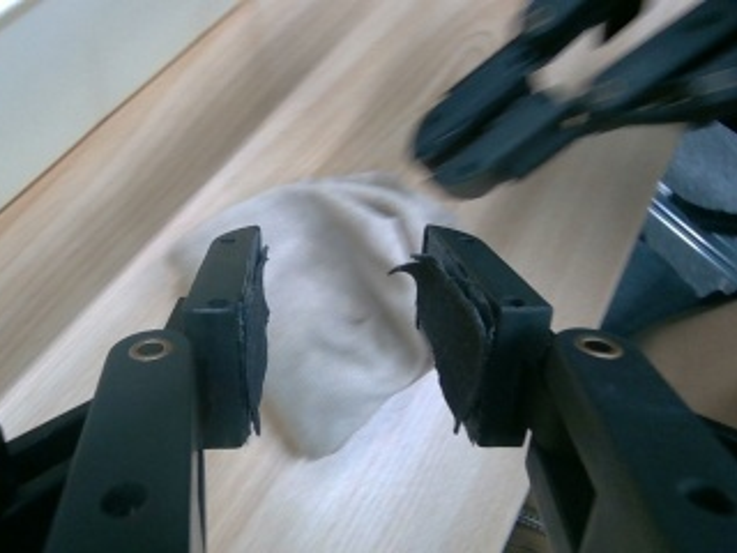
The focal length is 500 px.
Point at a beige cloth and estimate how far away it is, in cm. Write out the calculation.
Pixel: (318, 388)
Edge pixels: (279, 190), (402, 385)
Size in pixels = sqrt((402 - 279)^2 + (385 - 190)^2) = 231 px
Physical size: about 8.7 cm
Depth = focal length * physical size / size in pixels = 500 * 8.7 / 231 = 18.8 cm
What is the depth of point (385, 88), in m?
0.230
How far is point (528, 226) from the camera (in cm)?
22.6
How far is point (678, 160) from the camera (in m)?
1.161
